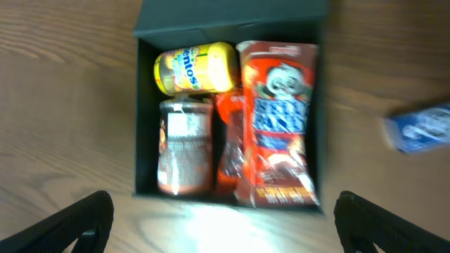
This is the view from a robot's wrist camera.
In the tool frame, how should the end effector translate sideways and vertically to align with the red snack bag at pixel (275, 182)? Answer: right: 4.5 cm and down: 5.4 cm
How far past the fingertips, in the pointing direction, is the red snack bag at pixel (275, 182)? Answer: 8.6 cm
